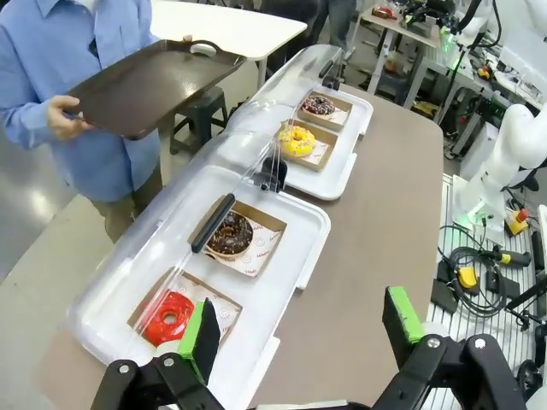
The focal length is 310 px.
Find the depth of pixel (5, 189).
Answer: 160.9 centimetres
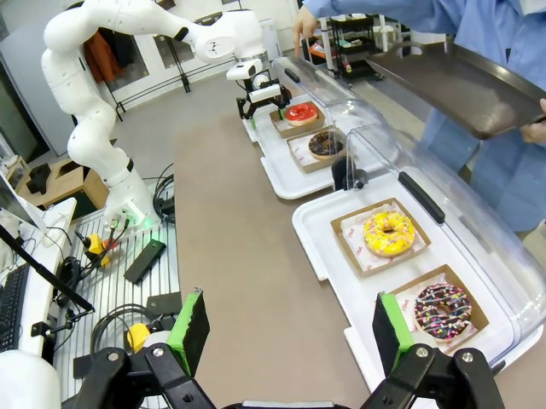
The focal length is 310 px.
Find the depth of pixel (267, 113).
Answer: 97.4 centimetres
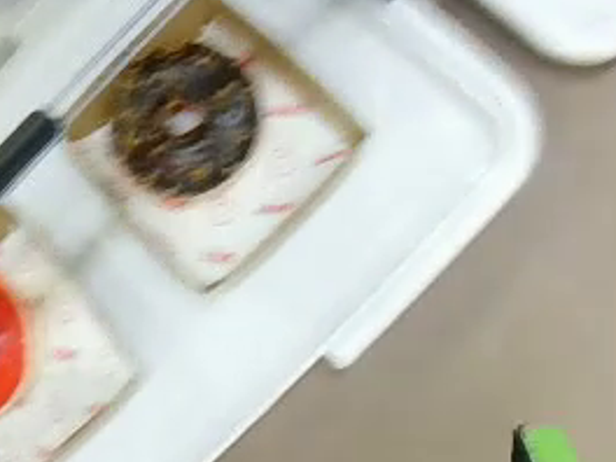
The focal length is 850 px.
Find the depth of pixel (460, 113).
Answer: 48.4 centimetres
